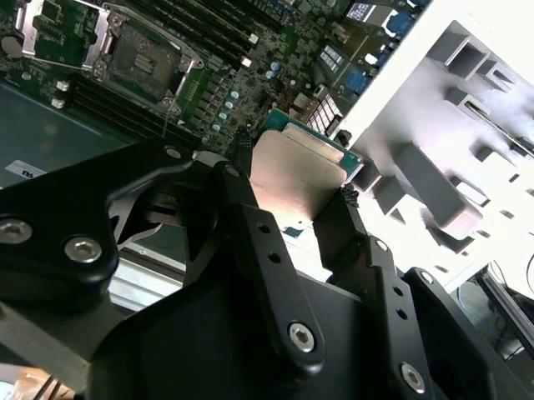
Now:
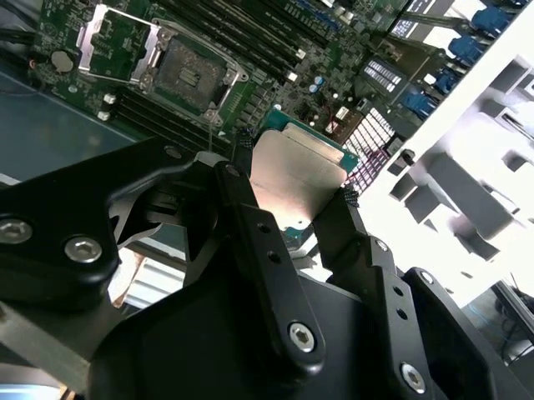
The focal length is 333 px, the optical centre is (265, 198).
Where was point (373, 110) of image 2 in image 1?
[328, 96]
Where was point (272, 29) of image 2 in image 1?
[225, 14]
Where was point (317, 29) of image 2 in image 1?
[271, 14]
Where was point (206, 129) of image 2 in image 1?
[164, 118]
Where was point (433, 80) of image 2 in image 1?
[374, 60]
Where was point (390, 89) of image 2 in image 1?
[334, 71]
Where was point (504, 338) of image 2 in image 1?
[497, 337]
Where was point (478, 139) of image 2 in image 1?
[444, 128]
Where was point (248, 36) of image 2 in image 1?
[201, 21]
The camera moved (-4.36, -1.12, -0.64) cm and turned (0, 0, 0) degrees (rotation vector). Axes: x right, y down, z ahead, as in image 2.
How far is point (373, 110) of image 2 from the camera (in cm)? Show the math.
Same point in image 1: (328, 96)
Lens distortion: small
With the camera's turn undone = (328, 96) rotated by (0, 0, 0) degrees = (328, 96)
Parallax in x = 328 - 373 = -45 px
Pixels from centre = 328 - 265 = 63 px
Depth = (focal length * move right - pixels from centre * move ahead) / parallax = (333 * (-4.36) - 63 * (-0.64)) / (-45) = (-1451.88 - (-40.32)) / (-45) = -1411.56 / (-45) = 31.4 cm
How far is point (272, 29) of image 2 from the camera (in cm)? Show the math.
Same point in image 1: (225, 14)
Lens distortion: small
With the camera's turn undone = (225, 14) rotated by (0, 0, 0) degrees = (225, 14)
Parallax in x = 225 - 272 = -47 px
Pixels from centre = 225 - 265 = -40 px
Depth = (focal length * move right - pixels from centre * move ahead) / parallax = (333 * (-4.36) - (-40) * (-0.64)) / (-47) = (-1451.88 - 25.6) / (-47) = -1477.48 / (-47) = 31.4 cm
